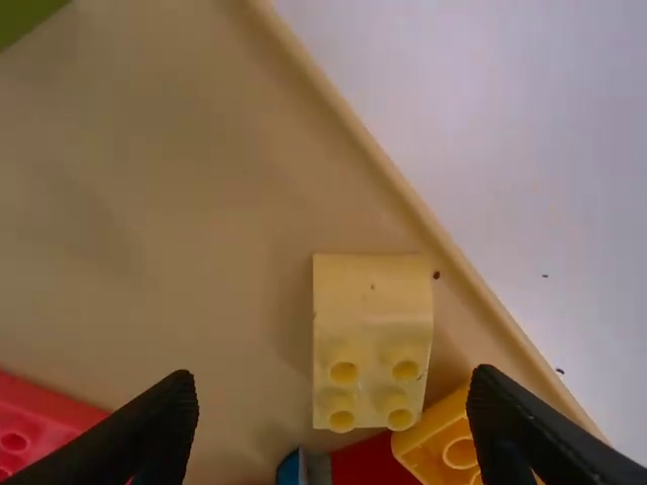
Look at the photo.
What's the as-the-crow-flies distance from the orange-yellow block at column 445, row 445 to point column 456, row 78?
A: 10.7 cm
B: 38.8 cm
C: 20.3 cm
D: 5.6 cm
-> A
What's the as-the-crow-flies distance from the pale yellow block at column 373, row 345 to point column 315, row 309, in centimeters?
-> 1.8 cm.
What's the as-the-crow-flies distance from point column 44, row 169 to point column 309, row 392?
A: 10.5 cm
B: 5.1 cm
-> A
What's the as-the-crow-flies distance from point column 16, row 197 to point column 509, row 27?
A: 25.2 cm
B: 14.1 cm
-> B
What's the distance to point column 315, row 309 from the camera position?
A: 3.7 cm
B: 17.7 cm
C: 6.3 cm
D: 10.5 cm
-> D
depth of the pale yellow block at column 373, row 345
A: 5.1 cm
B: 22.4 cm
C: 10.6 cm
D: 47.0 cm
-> C
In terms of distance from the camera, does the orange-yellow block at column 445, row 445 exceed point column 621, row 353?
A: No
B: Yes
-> A
